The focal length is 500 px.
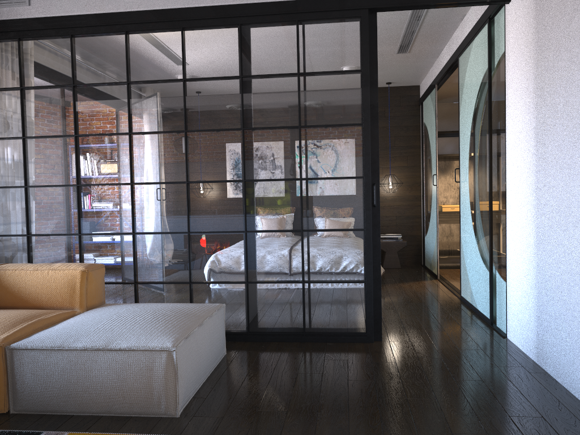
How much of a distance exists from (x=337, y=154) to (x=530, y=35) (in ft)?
4.65

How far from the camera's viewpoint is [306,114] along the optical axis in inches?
142

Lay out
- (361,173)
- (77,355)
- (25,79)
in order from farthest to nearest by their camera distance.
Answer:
(25,79), (361,173), (77,355)

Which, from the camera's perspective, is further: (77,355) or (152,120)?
(152,120)

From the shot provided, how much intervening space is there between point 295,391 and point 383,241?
4893 millimetres

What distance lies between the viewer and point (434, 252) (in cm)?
653

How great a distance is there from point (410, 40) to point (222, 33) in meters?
2.73

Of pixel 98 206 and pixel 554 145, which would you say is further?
pixel 98 206

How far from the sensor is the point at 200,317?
2.99 meters

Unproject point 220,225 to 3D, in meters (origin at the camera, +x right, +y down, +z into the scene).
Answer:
(-0.52, 0.03, 3.71)

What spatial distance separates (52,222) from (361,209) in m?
2.35

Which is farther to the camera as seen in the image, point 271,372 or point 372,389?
point 271,372

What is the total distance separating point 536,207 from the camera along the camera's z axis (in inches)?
120

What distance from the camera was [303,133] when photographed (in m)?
3.61

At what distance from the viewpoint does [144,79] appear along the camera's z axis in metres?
3.73

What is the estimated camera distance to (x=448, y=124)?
758cm

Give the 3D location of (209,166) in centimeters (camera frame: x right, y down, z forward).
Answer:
(-59, -40, 370)

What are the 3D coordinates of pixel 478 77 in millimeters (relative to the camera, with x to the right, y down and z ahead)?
(1598, -1217, 4261)

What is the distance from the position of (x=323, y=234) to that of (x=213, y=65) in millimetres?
1462

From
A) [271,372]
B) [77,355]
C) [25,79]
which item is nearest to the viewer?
[77,355]

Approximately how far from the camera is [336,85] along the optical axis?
11.7ft

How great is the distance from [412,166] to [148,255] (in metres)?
4.98

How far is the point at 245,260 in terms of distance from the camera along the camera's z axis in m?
3.70
